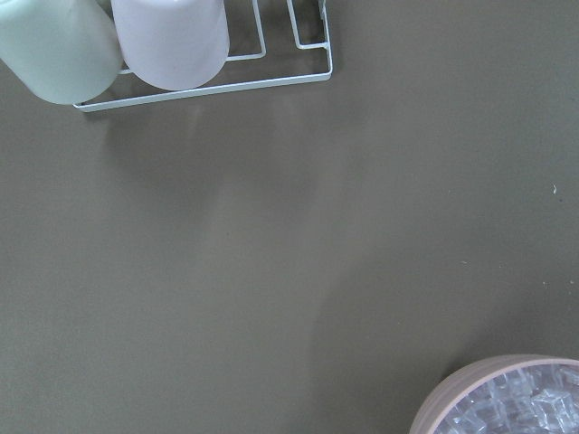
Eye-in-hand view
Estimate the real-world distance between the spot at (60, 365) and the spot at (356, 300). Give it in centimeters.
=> It's about 27.1 cm.
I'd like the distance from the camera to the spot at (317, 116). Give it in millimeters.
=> It's about 377 mm away.
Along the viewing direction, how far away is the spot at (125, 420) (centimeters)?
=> That's 37.4 cm.
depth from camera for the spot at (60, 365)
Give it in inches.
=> It's roughly 14.7 in from the lens.
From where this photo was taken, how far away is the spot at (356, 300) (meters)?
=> Roughly 0.377 m.
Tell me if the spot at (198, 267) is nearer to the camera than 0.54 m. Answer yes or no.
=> yes
